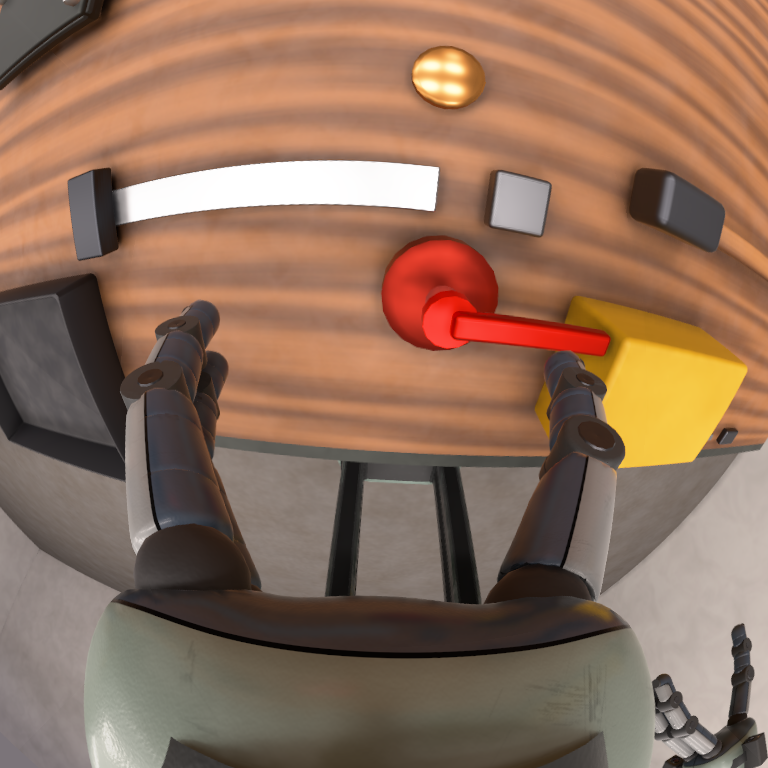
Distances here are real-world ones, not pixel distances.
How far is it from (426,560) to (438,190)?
248.0 cm

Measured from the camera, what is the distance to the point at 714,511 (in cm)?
184.0

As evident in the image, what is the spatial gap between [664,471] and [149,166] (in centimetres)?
277.2

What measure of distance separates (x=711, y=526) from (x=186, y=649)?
3.778 meters

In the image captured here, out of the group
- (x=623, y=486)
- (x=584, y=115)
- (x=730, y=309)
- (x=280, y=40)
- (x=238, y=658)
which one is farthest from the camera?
(x=623, y=486)

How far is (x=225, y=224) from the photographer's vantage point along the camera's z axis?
22.8cm

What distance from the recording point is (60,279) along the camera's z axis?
9.10 inches

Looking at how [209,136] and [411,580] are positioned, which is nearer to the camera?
[209,136]

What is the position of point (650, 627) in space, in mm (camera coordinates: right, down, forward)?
(2935, 2682, 2136)

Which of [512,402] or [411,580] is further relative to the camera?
[411,580]

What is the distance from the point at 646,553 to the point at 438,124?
4228 mm

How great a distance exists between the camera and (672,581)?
2101 millimetres

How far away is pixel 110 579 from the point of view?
3807mm

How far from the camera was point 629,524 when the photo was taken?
82.42 inches

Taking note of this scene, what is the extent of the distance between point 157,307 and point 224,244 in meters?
0.102

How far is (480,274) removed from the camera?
0.223 metres

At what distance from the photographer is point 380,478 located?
50.34 inches

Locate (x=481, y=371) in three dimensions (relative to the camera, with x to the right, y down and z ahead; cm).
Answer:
(9.1, -1.2, 30.3)

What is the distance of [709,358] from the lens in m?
0.186

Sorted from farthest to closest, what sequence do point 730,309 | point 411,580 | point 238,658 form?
point 411,580 > point 730,309 > point 238,658

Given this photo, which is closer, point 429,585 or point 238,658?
point 238,658

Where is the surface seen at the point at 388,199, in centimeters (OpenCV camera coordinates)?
(0.3, -13.0, 21.2)

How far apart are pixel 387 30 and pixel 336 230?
0.168 metres
